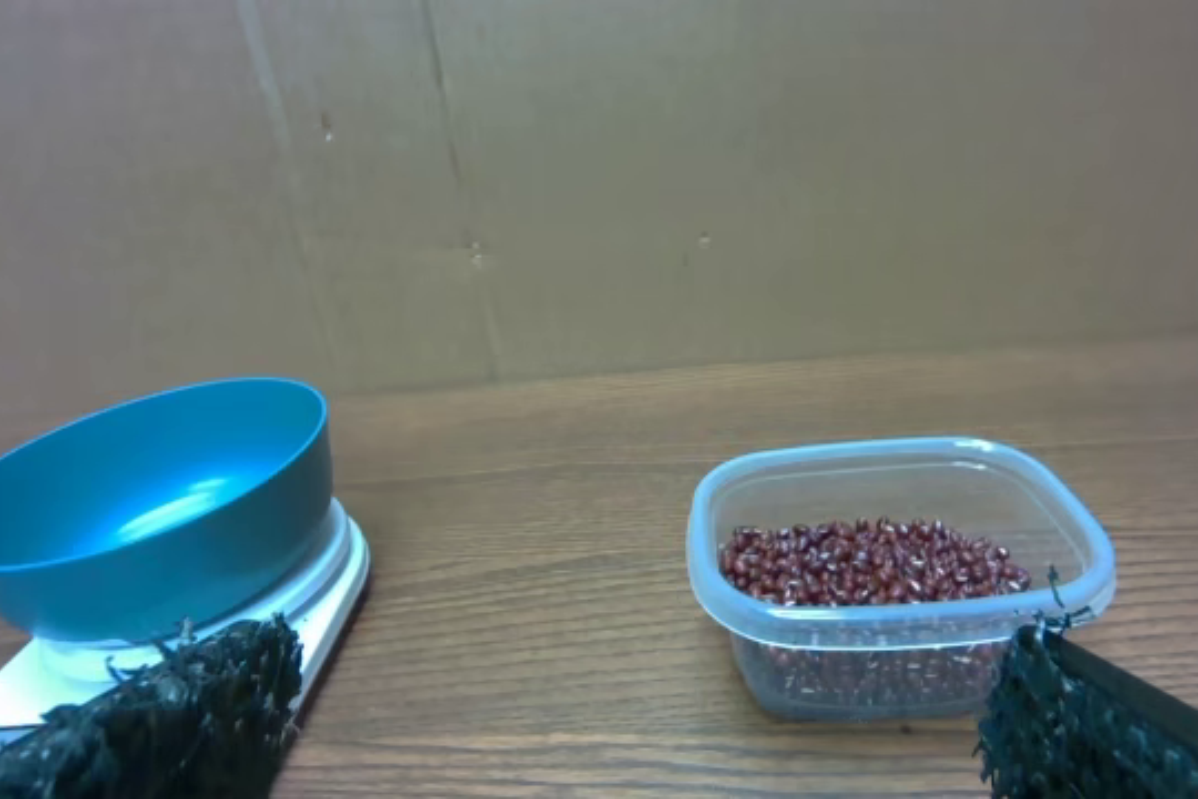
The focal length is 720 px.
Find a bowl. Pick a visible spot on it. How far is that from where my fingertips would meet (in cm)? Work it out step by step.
Where the fingertips would meet: at (651, 661), depth: about 9.5 cm
Bowl: at (877, 662), depth: about 26.3 cm
Forward = object depth - fingertip depth = 26.3 - 9.5 = 16.8 cm
Right of the fingertips: about 8.2 cm
Down from the fingertips: about 6.3 cm
Distance = sqrt(forward^2 + right^2 + down^2) = sqrt(16.8^2 + 8.2^2 + 6.3^2) = 19.7 cm
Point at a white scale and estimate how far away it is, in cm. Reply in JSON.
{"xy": [54, 675], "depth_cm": 32.8}
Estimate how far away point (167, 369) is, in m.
0.66
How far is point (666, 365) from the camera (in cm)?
64.0
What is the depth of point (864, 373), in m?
0.59
